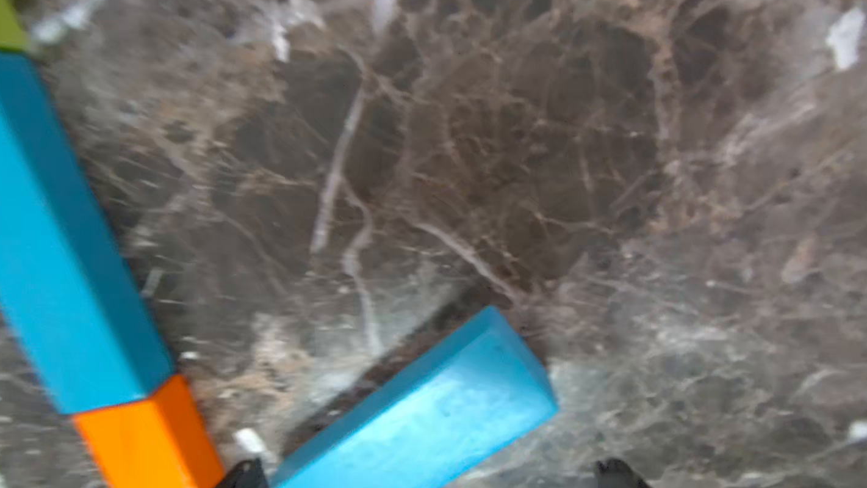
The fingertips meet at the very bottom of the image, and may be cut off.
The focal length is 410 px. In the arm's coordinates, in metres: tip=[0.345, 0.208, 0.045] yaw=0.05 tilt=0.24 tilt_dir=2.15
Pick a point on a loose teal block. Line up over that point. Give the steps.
Loose teal block: pixel (410, 429)
Going straight down, the gripper lands at: (437, 435)
Offset right in the image ≈ -0.007 m
Offset up in the image ≈ 0.001 m
Image right, in the arm's axes = (cos(yaw), sin(yaw)) = (cos(0.05), sin(0.05)) = (0.999, 0.050)
Image up, in the arm's axes = (-sin(yaw), cos(yaw)) = (-0.050, 0.999)
Move = offset right * image right + offset up * image up = -0.007 * (0.999, 0.050) + 0.001 * (-0.050, 0.999) = (-0.007, 0.001) m
Goal = tip + move = (0.345, 0.208) + (-0.007, 0.001) = (0.338, 0.209) m
Distance to move = sqrt((-0.007)^2 + 0.001^2) = 0.007 m
Lined up already (within 0.02 m)? 0.007 < 0.02, so yes
